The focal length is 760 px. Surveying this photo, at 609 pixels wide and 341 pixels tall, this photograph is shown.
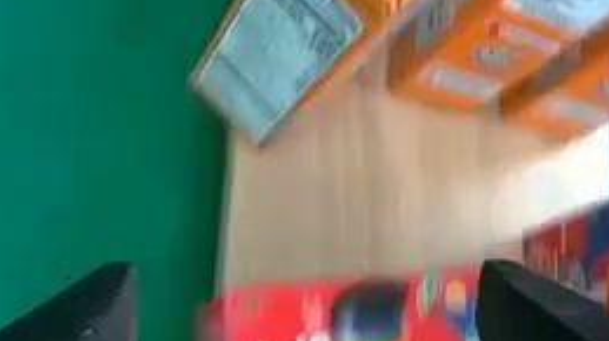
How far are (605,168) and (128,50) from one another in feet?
0.78

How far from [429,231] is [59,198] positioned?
0.520 ft

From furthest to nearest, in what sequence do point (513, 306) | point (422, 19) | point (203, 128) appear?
1. point (203, 128)
2. point (422, 19)
3. point (513, 306)

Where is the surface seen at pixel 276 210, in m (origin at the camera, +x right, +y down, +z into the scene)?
(-0.012, 0.016, 0.309)

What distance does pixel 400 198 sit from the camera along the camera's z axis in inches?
13.09

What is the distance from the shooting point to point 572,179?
0.37 meters

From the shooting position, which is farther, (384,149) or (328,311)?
(384,149)

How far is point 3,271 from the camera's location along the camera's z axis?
0.990 ft

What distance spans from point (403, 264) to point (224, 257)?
3.02 inches

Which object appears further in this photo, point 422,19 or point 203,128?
point 203,128

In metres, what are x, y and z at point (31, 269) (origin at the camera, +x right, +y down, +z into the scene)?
(-0.112, 0.040, 0.306)

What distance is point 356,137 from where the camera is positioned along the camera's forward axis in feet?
1.10

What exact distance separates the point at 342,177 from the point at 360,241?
0.03 meters

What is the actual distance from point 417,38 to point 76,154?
0.511 ft

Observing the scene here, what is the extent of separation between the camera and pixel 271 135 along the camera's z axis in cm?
29.6

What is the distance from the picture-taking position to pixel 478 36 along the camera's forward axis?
0.979 feet

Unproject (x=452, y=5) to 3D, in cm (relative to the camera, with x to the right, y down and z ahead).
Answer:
(5.8, -6.5, 30.9)

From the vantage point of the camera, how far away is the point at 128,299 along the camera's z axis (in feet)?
0.31

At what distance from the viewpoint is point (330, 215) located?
317 millimetres

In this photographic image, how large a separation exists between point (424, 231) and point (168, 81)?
0.14 meters

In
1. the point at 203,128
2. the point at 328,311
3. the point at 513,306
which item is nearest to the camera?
the point at 513,306

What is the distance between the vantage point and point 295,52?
254 mm
